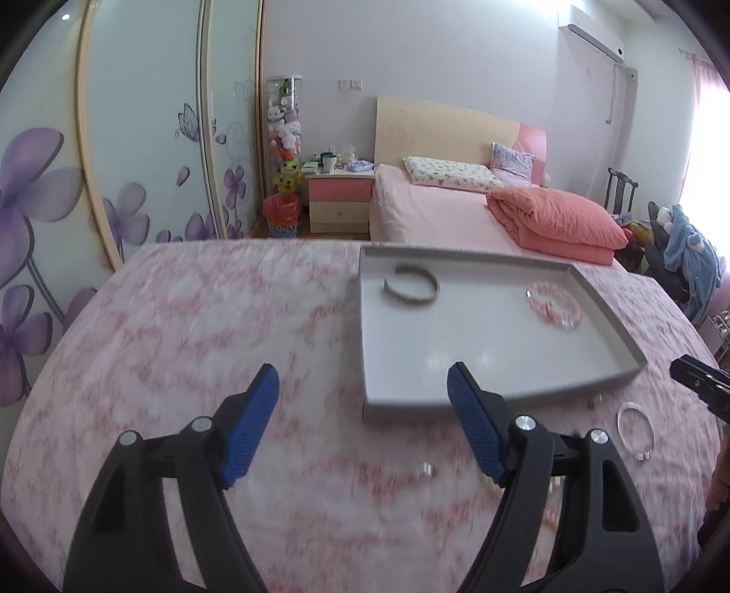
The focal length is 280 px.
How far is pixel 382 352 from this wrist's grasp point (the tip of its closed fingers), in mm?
117

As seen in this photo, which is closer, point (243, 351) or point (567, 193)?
point (243, 351)

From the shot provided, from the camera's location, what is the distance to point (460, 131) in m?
1.795

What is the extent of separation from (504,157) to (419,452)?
2.275 meters

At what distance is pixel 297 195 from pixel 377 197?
0.690 m

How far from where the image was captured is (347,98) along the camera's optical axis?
1.699 m

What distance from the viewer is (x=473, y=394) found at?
0.290 feet

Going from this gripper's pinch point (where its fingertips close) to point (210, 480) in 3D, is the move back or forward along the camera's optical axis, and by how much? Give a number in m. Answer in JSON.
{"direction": "back", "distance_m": 0.082}

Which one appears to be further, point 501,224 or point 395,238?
point 501,224

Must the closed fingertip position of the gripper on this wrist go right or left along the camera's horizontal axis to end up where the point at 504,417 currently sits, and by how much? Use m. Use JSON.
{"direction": "right", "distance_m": 0.044}

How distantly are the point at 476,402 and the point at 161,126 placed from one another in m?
1.277

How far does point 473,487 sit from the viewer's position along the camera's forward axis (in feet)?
0.494

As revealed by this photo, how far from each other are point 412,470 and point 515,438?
12.5 cm

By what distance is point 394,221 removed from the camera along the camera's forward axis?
123.6 cm

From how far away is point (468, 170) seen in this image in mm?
1734

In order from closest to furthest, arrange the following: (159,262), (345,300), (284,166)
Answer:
(345,300) < (159,262) < (284,166)

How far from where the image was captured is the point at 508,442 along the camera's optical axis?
66 mm

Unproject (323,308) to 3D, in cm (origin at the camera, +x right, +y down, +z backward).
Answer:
(-4.2, 1.1, -28.9)

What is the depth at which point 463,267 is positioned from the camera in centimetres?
34.4

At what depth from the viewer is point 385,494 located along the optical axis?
0.491 feet

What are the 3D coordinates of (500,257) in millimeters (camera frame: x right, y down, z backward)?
(182, -54, -341)

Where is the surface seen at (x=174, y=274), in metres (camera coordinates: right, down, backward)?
(-0.265, -0.032, -0.325)

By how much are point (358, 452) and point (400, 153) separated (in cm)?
212.3

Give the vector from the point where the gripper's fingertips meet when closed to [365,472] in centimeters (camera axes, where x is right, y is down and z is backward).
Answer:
(0.1, 8.3, -3.1)

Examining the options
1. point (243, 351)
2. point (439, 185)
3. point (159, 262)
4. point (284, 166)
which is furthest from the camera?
point (284, 166)

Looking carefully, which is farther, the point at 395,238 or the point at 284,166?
the point at 284,166

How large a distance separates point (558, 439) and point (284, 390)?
194mm
